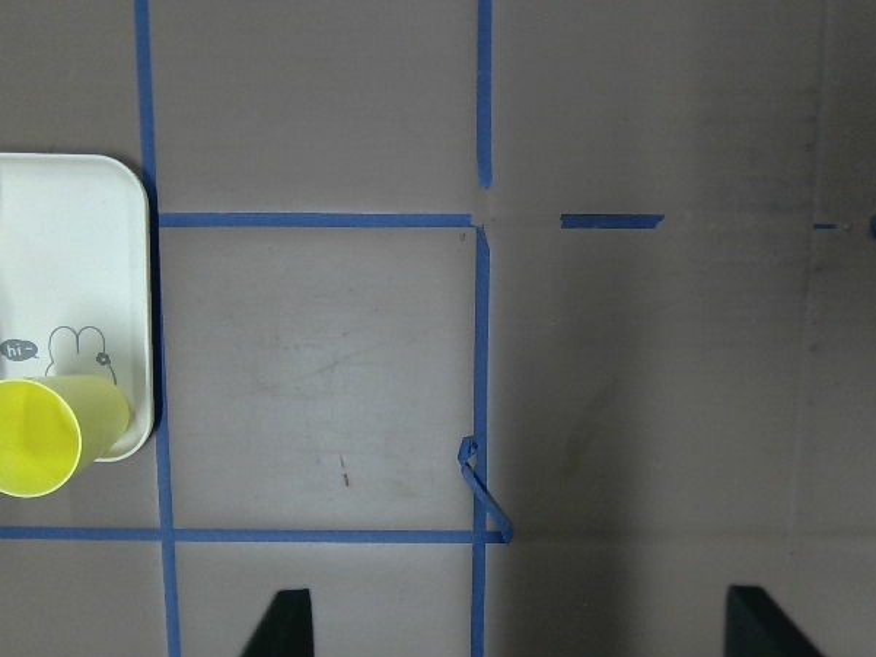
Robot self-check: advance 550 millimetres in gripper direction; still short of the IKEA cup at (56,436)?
no

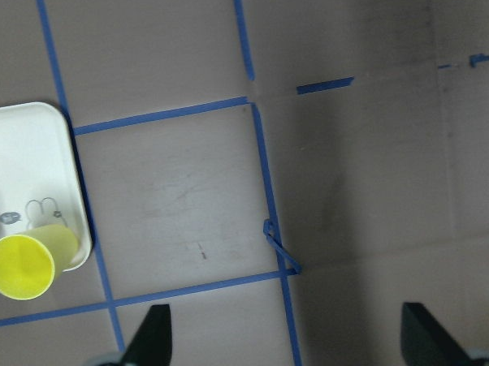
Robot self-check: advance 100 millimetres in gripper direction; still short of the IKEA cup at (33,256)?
yes

